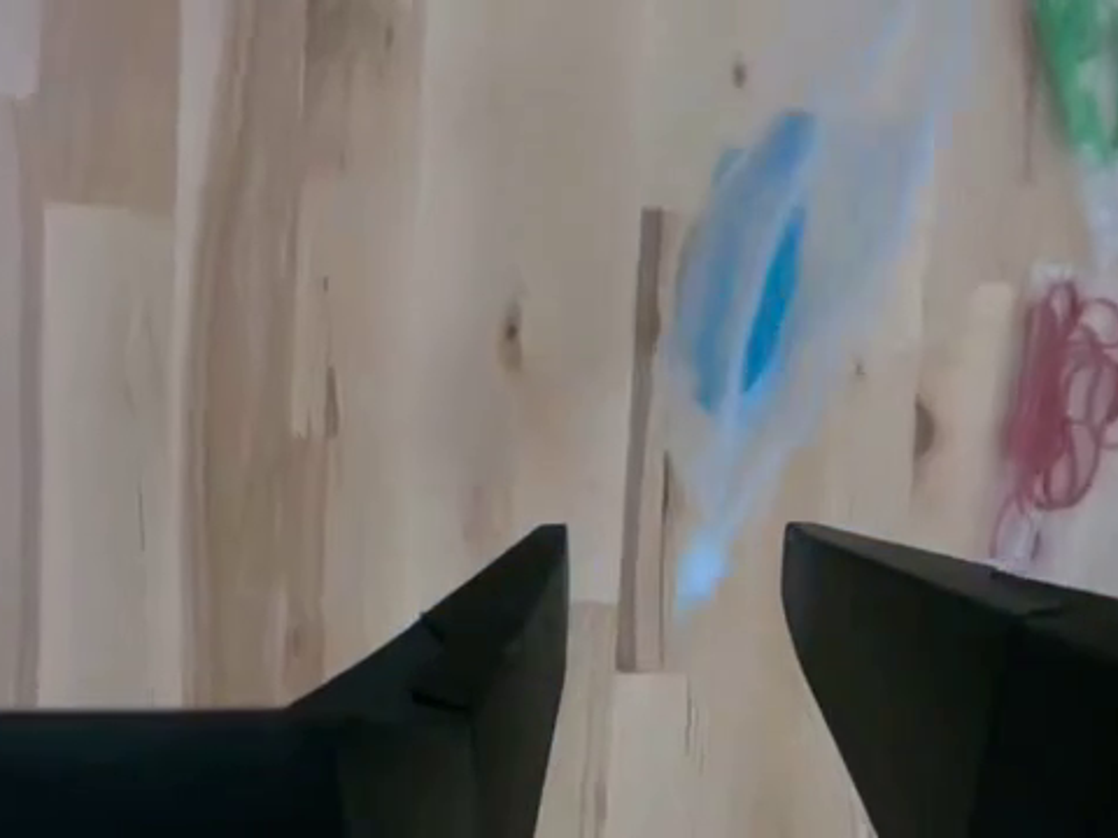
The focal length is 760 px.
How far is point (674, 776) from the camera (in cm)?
32.9
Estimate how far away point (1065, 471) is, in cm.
35.2
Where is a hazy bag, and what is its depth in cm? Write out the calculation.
Pixel: (802, 224)
Opposite edges: (687, 253), (873, 320)
Size in pixels = sqrt((873 - 687)^2 + (320 - 253)^2) = 198 px
Physical size ≈ 8.9 cm
Distance = focal length * physical size / size in pixels = 760 * 8.9 / 198 = 34.2 cm
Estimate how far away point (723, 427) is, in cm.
32.3
